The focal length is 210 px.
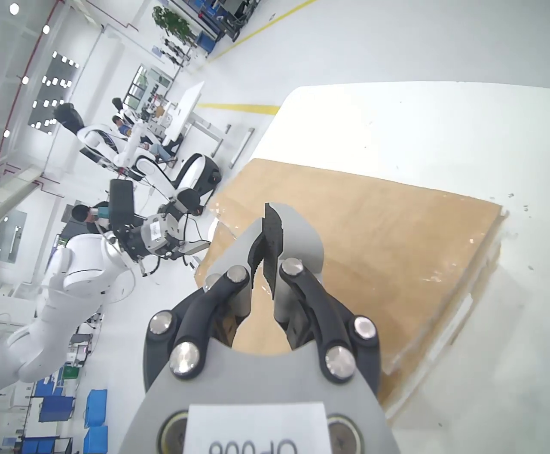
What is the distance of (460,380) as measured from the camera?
0.629 ft

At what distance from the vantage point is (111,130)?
1.726m

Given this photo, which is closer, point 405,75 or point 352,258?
point 352,258

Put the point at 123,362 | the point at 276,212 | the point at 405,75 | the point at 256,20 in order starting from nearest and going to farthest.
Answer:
the point at 276,212 < the point at 405,75 < the point at 123,362 < the point at 256,20

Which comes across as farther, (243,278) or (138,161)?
(138,161)

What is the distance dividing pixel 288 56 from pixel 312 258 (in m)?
2.704

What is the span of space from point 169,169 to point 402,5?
401.1 cm

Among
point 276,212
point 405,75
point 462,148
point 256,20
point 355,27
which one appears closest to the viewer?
point 276,212

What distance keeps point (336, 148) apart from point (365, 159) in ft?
0.264

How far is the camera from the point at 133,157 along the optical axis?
1.803m

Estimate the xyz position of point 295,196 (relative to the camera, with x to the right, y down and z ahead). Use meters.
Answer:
(0.029, -0.025, 0.231)

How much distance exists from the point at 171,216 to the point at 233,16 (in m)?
5.063

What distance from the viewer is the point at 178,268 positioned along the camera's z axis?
218.9cm

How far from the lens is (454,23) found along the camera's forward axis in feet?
3.050

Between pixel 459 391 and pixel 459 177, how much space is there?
253mm

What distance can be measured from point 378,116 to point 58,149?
677.3 cm

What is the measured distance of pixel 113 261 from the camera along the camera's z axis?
0.351m

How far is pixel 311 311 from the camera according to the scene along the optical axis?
0.229 ft

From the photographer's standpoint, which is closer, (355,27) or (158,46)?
(355,27)

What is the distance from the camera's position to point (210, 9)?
3.695m

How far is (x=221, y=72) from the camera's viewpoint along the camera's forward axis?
12.648 ft

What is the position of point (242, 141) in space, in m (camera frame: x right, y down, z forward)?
(-0.278, -0.810, 2.147)

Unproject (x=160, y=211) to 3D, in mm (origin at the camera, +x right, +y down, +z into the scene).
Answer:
(-208, -13, 392)
